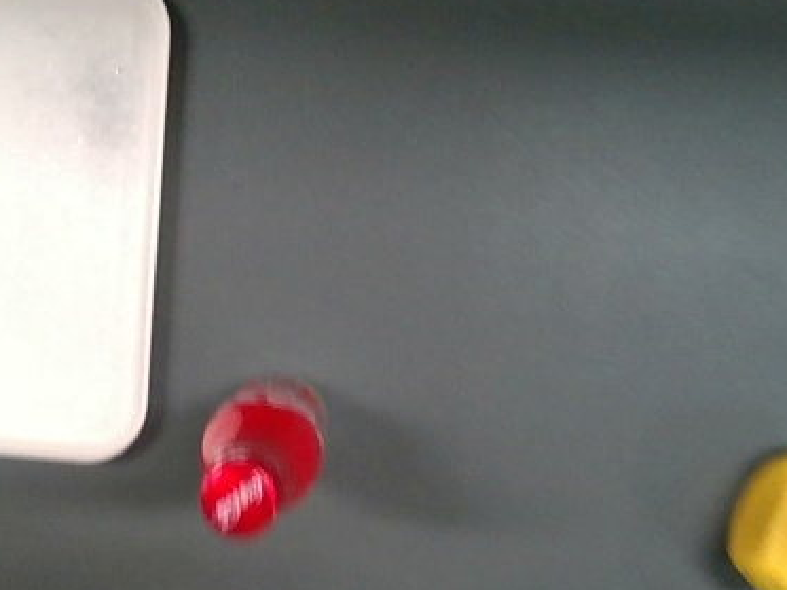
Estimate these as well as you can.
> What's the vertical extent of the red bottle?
184 millimetres
